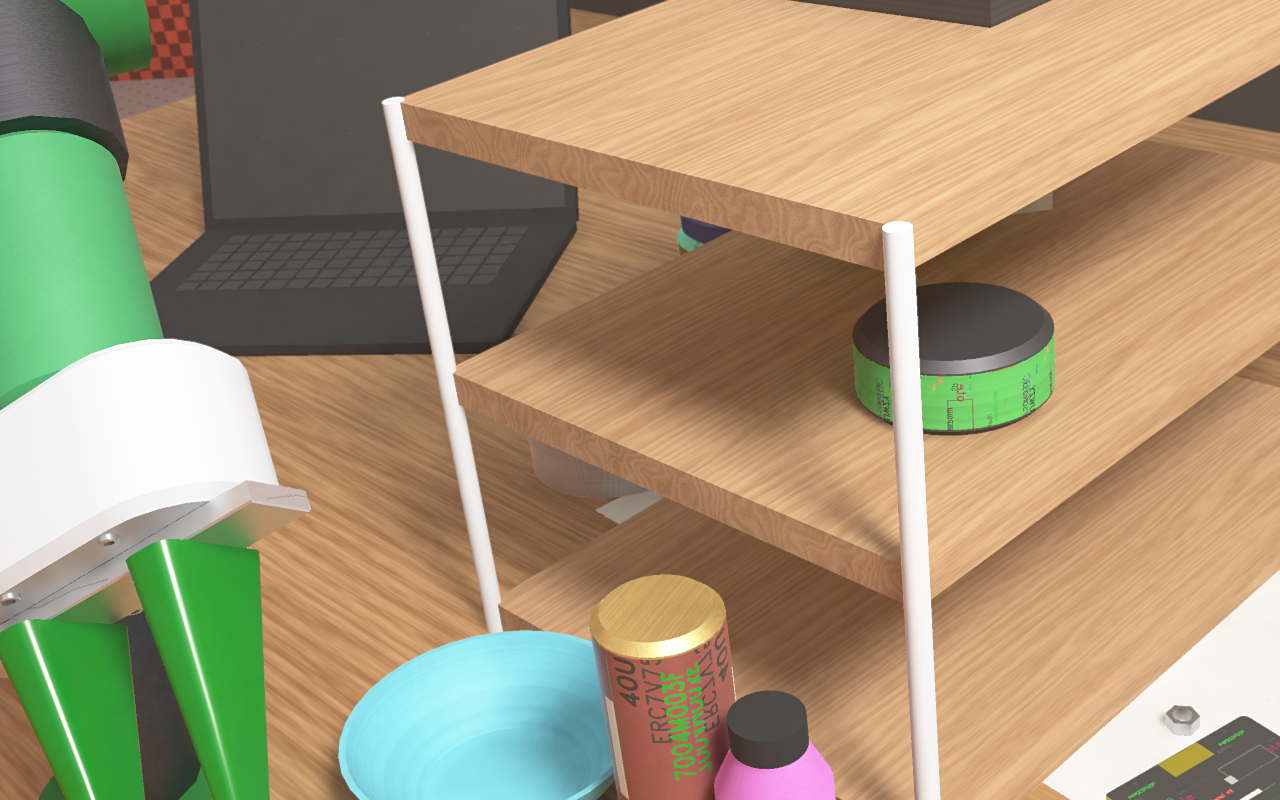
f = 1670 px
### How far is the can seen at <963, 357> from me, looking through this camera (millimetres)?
679 millimeters

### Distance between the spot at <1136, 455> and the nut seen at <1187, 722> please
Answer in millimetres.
216 millimeters

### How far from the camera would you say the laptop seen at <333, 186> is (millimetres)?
1403 millimeters

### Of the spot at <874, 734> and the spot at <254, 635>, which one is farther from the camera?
the spot at <874, 734>

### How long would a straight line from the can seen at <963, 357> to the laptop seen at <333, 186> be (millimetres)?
838 millimeters

